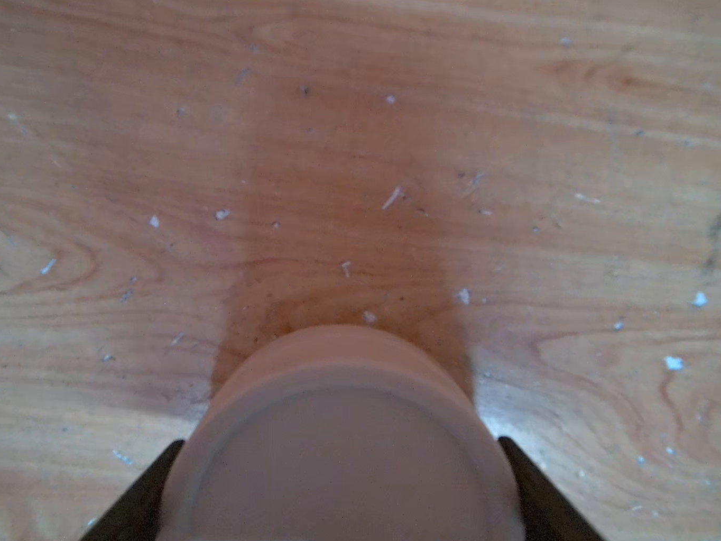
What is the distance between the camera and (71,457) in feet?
0.354

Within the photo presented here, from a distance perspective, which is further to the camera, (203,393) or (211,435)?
(203,393)

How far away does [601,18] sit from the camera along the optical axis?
0.293 feet

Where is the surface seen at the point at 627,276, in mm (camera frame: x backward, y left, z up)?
(-103, -73, -1)

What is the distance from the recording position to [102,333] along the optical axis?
100 mm

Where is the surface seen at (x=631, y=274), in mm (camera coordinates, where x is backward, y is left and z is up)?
(-103, -74, -1)

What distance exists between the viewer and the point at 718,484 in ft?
0.388

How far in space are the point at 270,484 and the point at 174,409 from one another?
5.3 centimetres

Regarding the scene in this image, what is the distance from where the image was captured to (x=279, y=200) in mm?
94

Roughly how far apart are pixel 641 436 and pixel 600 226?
6.2cm

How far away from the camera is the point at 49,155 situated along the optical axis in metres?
0.090

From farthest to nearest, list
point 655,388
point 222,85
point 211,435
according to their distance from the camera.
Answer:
point 655,388 → point 222,85 → point 211,435

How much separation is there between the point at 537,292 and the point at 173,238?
0.102 meters

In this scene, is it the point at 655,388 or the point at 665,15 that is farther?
the point at 655,388

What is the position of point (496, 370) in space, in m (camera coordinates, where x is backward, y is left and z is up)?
(-0.107, -0.039, -0.027)

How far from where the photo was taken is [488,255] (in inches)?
3.93

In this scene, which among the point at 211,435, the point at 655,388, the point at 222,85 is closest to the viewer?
the point at 211,435

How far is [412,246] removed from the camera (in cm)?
9.8

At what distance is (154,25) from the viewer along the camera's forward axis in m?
0.084

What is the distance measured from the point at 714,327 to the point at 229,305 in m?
0.138

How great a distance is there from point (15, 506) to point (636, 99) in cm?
21.5

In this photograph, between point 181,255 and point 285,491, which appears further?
point 181,255

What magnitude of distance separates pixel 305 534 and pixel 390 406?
2.9cm
